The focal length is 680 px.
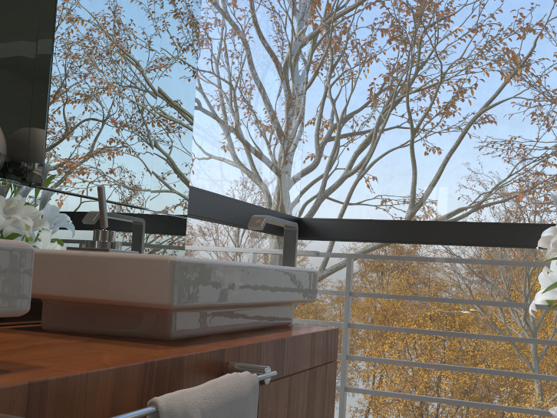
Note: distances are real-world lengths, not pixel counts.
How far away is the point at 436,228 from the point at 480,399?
52.5 meters

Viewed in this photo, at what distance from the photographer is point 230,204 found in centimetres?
225

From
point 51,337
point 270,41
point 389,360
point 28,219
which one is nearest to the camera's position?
point 51,337

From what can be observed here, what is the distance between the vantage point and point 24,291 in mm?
782

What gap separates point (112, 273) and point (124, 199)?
520 millimetres

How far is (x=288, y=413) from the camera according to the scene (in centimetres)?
142

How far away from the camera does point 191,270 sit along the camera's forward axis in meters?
1.15

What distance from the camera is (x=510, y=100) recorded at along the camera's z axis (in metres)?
4.66

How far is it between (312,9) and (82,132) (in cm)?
1172

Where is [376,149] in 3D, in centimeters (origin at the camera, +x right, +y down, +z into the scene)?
(73, -44, 513)

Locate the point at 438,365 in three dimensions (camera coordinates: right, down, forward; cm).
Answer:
(154, 151, 650)

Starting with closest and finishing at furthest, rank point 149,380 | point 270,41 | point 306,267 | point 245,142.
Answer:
point 149,380, point 270,41, point 306,267, point 245,142

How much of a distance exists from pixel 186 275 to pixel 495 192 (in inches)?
532

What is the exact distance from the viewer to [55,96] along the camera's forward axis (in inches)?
55.1

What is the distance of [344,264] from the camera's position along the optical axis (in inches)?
593

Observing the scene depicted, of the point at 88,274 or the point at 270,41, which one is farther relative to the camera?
the point at 270,41

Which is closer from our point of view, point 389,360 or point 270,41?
point 270,41

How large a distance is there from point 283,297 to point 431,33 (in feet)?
13.2

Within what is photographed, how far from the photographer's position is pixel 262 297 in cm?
143

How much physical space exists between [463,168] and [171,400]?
13.9ft

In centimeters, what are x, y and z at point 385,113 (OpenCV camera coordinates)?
(249, -221, 1594)

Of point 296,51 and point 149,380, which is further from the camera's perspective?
point 296,51

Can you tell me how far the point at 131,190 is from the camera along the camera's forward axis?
1654 mm
